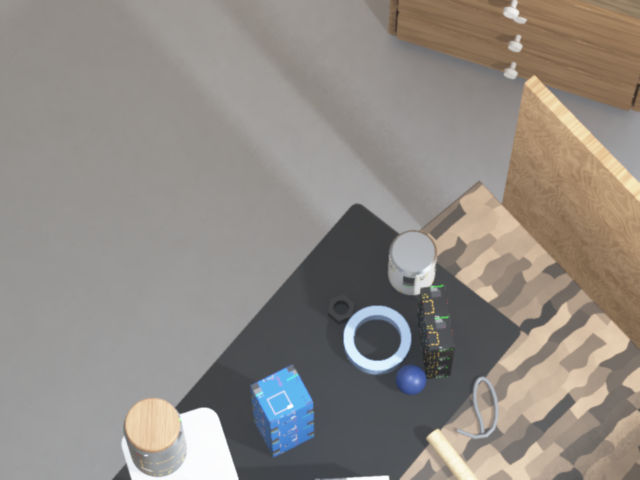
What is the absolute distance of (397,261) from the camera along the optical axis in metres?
3.930

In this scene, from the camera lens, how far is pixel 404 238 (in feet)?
12.932

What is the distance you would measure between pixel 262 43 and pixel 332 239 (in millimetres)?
1079

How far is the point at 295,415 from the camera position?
3.778m

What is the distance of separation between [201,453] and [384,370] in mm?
389

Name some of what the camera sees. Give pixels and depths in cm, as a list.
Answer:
- box (282, 410): 375.3 cm

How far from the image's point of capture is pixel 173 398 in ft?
15.815

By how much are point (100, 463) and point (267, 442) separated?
0.927 metres

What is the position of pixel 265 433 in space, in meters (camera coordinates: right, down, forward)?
(-0.083, 0.296, 3.885)

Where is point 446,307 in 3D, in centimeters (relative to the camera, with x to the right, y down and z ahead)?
(19.2, 10.2, 385.3)

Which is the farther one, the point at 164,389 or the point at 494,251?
the point at 164,389

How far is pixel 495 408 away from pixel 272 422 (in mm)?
404

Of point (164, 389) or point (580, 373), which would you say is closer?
point (580, 373)

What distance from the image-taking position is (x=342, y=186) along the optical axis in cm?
495.7

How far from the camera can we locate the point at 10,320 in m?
4.872

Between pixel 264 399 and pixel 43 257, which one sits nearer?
pixel 264 399

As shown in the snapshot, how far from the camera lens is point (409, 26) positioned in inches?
195.44

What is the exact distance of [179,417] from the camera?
11.791ft
